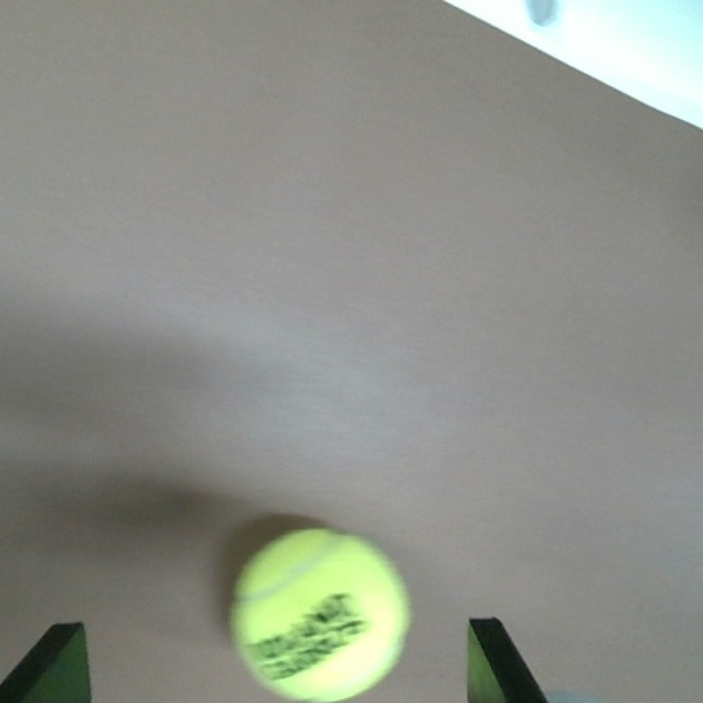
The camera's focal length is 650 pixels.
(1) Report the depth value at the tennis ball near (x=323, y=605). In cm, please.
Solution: About 23.9cm from the camera.
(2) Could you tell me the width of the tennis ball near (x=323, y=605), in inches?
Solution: Somewhere near 2.8in.
